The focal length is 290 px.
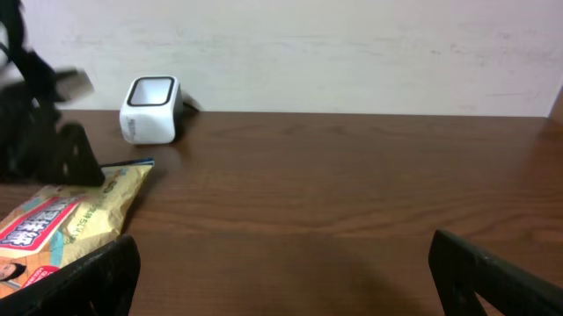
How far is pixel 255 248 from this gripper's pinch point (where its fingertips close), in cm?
21.2

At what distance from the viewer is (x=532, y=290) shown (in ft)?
0.196

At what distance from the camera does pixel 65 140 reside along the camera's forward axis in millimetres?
262

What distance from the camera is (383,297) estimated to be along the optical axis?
0.823 feet

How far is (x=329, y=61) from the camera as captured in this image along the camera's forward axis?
21.12 inches

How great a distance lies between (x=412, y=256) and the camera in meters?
0.288

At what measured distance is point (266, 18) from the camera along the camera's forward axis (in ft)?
1.641

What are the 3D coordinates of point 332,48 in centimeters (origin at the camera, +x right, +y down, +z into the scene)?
(9.8, -20.0, 52.4)

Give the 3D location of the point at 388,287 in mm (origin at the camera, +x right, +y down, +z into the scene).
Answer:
(100, 119, 258)

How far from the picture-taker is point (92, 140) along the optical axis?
491 millimetres

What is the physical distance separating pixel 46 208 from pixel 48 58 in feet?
1.324

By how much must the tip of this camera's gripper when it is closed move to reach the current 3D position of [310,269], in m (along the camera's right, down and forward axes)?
(0.030, 0.074, 0.180)

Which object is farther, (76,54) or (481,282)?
(76,54)

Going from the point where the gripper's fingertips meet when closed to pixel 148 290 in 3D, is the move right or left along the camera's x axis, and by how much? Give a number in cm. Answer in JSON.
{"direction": "left", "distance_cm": 11.8}

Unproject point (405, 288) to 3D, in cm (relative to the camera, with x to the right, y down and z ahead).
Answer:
(11.5, 12.0, 25.7)

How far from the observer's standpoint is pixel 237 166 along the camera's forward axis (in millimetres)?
427

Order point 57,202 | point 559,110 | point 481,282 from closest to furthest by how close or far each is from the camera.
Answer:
point 481,282
point 57,202
point 559,110

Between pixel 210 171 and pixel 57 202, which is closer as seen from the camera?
pixel 57 202

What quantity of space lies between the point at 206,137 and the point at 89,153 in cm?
22.8

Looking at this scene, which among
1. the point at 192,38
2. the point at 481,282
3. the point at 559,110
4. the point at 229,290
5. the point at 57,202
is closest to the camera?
the point at 481,282

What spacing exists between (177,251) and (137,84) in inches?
13.06

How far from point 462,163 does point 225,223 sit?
36.6cm

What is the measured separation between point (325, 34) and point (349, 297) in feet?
1.418

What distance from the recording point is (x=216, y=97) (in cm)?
58.3

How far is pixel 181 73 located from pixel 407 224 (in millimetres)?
475

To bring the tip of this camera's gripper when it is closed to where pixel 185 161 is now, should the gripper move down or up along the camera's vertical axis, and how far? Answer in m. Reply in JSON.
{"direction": "up", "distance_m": 0.028}
